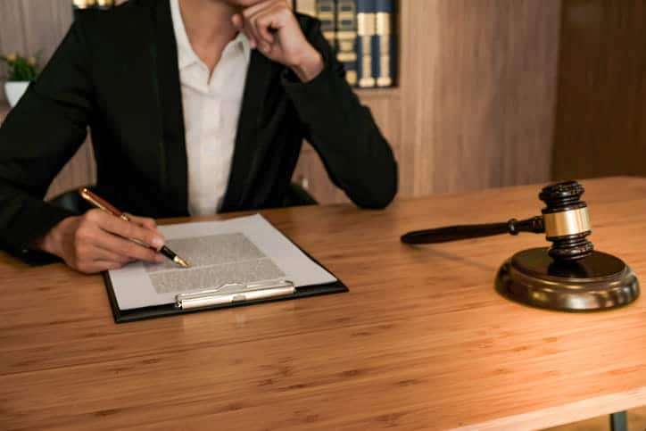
Input: Would you say the wooden sound block or the spot at pixel 184,53 is farther from the camera?
Output: It's the spot at pixel 184,53.
Input: Would you say the spot at pixel 211,87 or the printed document is farther from the camera?
Output: It's the spot at pixel 211,87.
Input: Would you say the black clipboard at pixel 176,310 or the wooden pen at pixel 124,217 is farther from the camera?
Output: It's the wooden pen.
